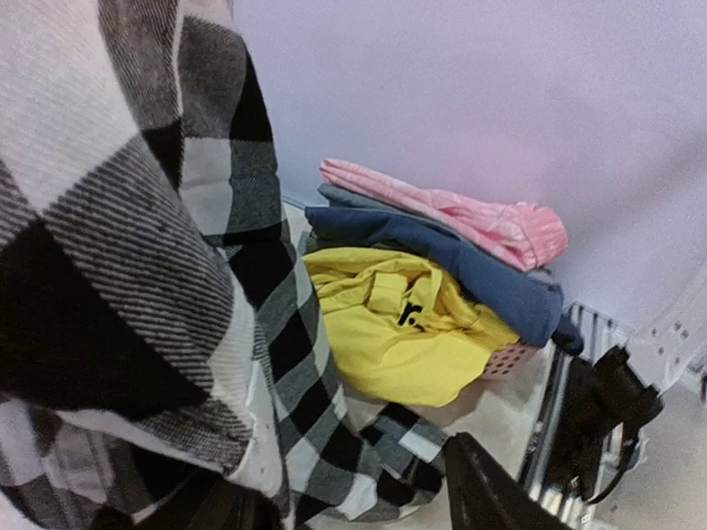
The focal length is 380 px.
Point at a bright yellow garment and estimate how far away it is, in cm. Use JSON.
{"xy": [411, 342], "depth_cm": 34.8}
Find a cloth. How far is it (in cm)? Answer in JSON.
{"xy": [524, 234], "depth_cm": 32.1}
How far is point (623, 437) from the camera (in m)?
0.359
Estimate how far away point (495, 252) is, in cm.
33.0
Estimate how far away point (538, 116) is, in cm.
42.7
